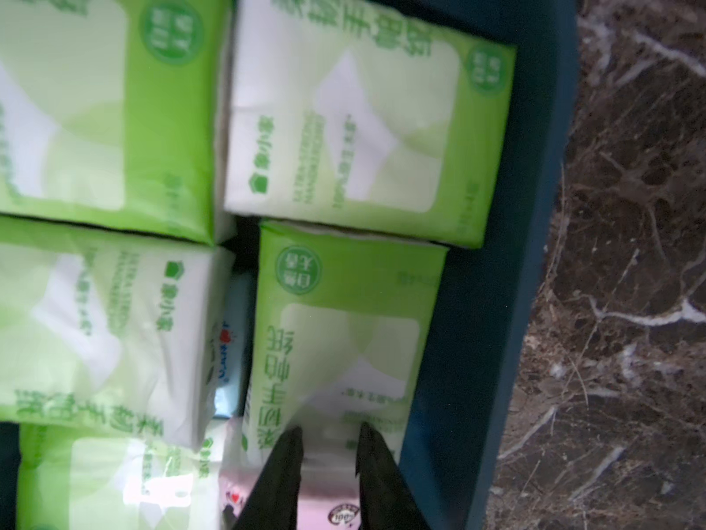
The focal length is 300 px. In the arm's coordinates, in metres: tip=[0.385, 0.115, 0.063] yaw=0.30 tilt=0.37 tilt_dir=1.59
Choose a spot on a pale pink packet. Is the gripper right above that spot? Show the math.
Pale pink packet: pixel (328, 500)
Spot straight below the gripper: (327, 442)
Offset right in the image ≈ 0.001 m
Offset up in the image ≈ -0.018 m
Image right, in the arm's axes = (cos(yaw), sin(yaw)) = (cos(0.30), sin(0.30)) = (0.955, 0.296)
Image up, in the arm's axes = (-sin(yaw), cos(yaw)) = (-0.296, 0.955)
Move = offset right × image right + offset up × image up = 0.001 × (0.955, 0.296) + (-0.018) × (-0.296, 0.955) = (0.006, -0.017) m
Goal = tip + move = (0.385, 0.115) + (0.006, -0.017) = (0.391, 0.098) m
Length of the move = √(0.006² + (-0.017)²) = 0.018 m
Lined up (within 0.02 m)? 0.018 < 0.02, so yes
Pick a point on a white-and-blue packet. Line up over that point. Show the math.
White-and-blue packet: pixel (234, 349)
Spot straight below the gripper: (327, 442)
Offset right in the image ≈ -0.031 m
Offset up in the image ≈ 0.024 m
Image right, in the arm's axes = (cos(yaw), sin(yaw)) = (cos(0.30), sin(0.30)) = (0.955, 0.296)
Image up, in the arm's axes = (-sin(yaw), cos(yaw)) = (-0.296, 0.955)
Move = offset right × image right + offset up × image up = -0.031 × (0.955, 0.296) + 0.024 × (-0.296, 0.955) = (-0.037, 0.014) m
Goal = tip + move = (0.385, 0.115) + (-0.037, 0.014) = (0.348, 0.129) m
Length of the move = √((-0.037)² + 0.014²) = 0.040 m
Lined up before moving (within 0.02 m)? 0.040 ≥ 0.02, so no
